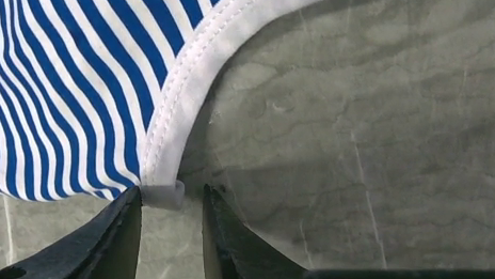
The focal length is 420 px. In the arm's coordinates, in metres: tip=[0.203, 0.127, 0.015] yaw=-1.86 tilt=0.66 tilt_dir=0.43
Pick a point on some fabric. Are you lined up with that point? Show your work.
Fabric: at (33, 42)
Going straight down, the gripper lands at: (170, 198)
Error right in the picture ≈ -0.057 m
Error up in the picture ≈ 0.051 m
Picture right, in the arm's axes = (cos(yaw), sin(yaw)) = (cos(-1.86), sin(-1.86)) = (-0.285, -0.958)
Picture up, in the arm's axes = (-sin(yaw), cos(yaw)) = (0.958, -0.285)
Move = error right * picture right + error up * picture up = -0.057 * (-0.285, -0.958) + 0.051 * (0.958, -0.285) = (0.065, 0.040) m
Goal = tip + move = (0.203, 0.127) + (0.065, 0.040) = (0.268, 0.167) m
Distance to move = sqrt(0.065^2 + 0.040^2) = 0.076 m
Lined up (within 0.02 m)? 0.076 >= 0.02, so no
